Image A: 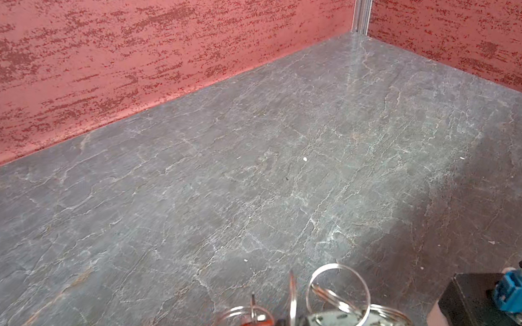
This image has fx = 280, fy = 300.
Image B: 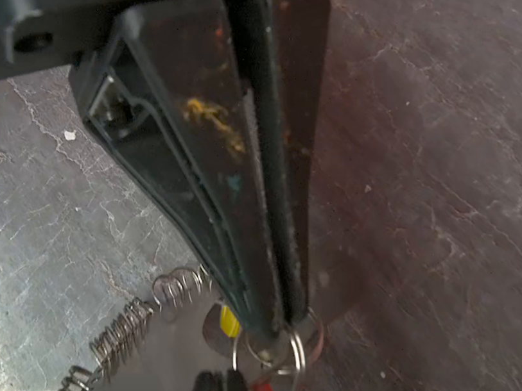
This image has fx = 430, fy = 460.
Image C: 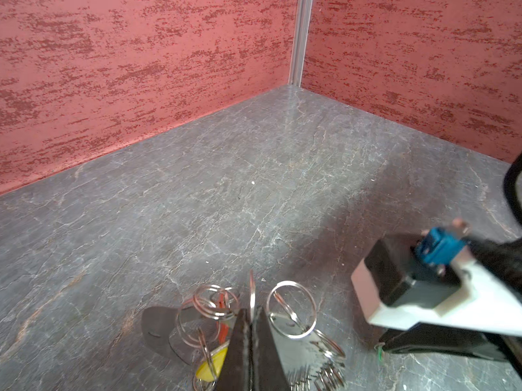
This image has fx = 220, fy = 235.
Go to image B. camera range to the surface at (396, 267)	30.8 centimeters
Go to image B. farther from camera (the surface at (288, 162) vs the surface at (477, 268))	the surface at (477, 268)
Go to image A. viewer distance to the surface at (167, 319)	27.2 centimeters
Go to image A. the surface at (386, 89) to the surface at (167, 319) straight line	50.6 centimeters
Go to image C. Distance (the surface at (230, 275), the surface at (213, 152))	27.5 centimeters
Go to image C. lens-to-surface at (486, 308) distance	11.8 centimeters
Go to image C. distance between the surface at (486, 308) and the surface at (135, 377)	28.1 centimeters
